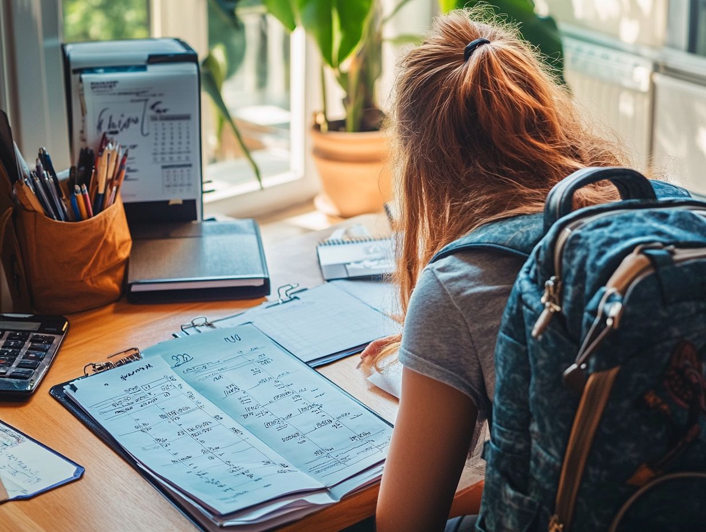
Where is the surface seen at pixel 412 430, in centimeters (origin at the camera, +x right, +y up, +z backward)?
(6, -16, -82)

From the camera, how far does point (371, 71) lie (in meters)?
1.96

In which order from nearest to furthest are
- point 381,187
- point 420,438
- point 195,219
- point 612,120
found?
point 420,438 → point 195,219 → point 381,187 → point 612,120

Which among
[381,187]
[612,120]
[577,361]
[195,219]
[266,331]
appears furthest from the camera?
[612,120]

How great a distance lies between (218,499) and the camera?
2.62 ft

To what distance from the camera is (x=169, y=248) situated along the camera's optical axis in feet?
4.33

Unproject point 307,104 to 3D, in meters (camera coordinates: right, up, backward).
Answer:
(-0.12, 0.41, -2.10)

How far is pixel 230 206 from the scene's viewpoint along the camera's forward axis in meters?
1.97

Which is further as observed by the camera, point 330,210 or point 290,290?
point 330,210

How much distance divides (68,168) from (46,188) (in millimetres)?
216

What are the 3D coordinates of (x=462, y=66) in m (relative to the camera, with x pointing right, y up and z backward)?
(0.12, 0.22, -0.91)

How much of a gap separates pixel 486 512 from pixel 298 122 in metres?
1.52

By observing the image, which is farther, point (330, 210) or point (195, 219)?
point (330, 210)

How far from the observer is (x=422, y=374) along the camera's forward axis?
81 cm

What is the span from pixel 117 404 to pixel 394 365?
1.11 feet

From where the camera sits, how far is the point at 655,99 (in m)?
2.25

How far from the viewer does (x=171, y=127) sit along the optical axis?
135 cm

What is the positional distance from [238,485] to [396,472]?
0.52 ft

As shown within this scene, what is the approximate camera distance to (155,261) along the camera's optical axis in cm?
128

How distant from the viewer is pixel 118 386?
3.28 ft

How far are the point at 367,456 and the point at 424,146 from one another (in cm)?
35

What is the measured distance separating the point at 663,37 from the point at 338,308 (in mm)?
1499

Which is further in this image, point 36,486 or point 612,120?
point 612,120
